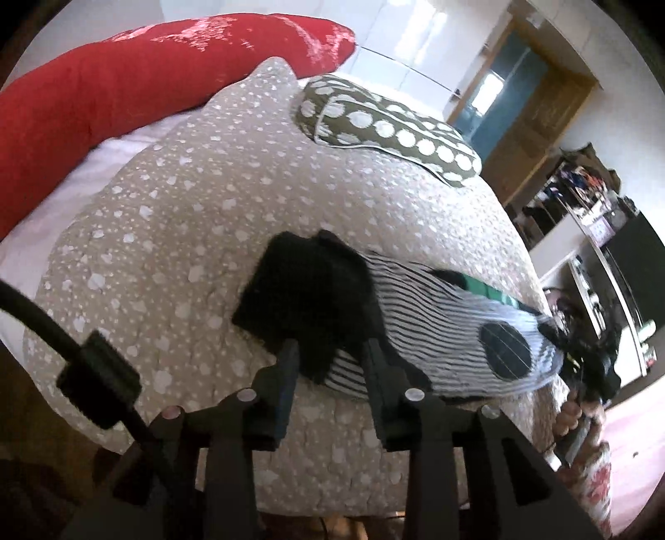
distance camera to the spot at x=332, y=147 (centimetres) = 41.9
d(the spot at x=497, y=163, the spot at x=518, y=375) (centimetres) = 306.3
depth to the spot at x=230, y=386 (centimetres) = 15.6
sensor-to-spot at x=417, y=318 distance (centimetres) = 23.1
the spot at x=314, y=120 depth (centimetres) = 38.0
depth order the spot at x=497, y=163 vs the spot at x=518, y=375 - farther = spot at x=497, y=163
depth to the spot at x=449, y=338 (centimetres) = 23.8
